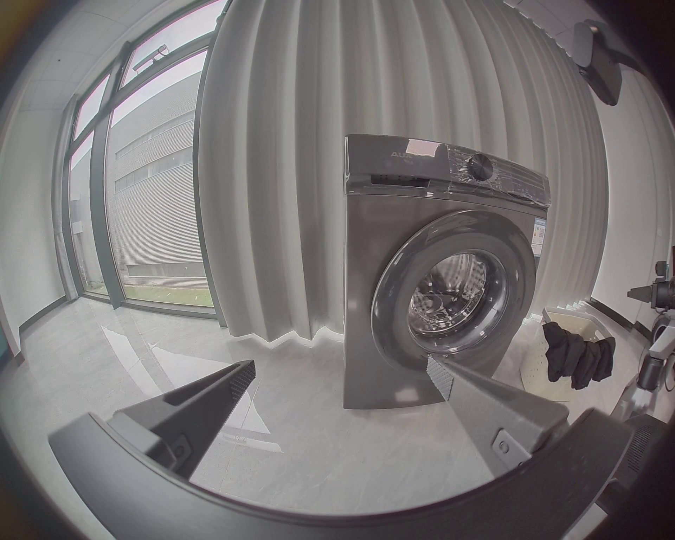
pixel (330, 339) farther than pixel (346, 273) by: 587 mm
3D distance between pixel (274, 334) and pixel (189, 216): 971 mm
farther from camera (pixel (399, 432) vs pixel (274, 334)): pixel (274, 334)
depth reading for pixel (189, 216): 998 mm
camera range to pixel (277, 251): 829 mm
true distance pixel (213, 285) to pixel (277, 251): 489 mm
